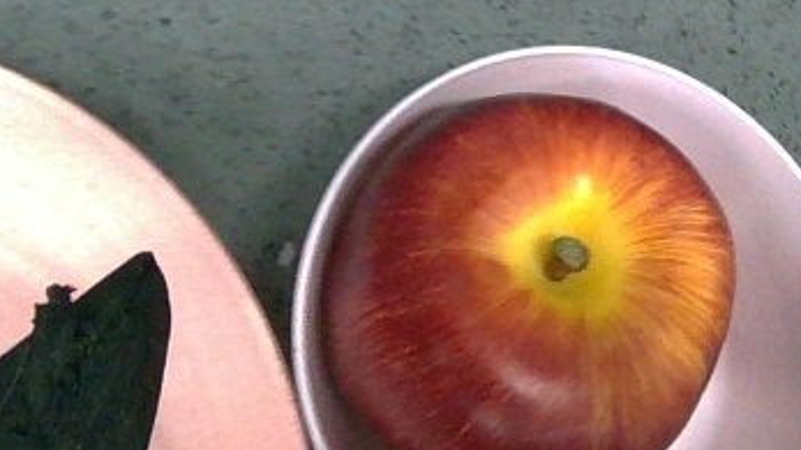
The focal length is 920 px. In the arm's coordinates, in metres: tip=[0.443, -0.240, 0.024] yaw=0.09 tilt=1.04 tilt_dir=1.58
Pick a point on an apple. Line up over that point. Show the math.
Apple: pixel (529, 289)
Spot straight below the gripper: (460, 401)
Offset right in the picture ≈ 0.011 m
Offset up in the picture ≈ 0.017 m
Picture right, in the arm's axes = (cos(yaw), sin(yaw)) = (cos(0.09), sin(0.09)) = (0.996, 0.090)
Picture up, in the arm's axes = (-sin(yaw), cos(yaw)) = (-0.090, 0.996)
Move = offset right * picture right + offset up * picture up = 0.011 * (0.996, 0.090) + 0.017 * (-0.090, 0.996) = (0.009, 0.018) m
Target = tip + move = (0.443, -0.240) + (0.009, 0.018) = (0.452, -0.222) m
Distance to move = sqrt(0.009^2 + 0.018^2) = 0.02012 m
Lined up already (within 0.02 m)? 0.02012 >= 0.02, so no
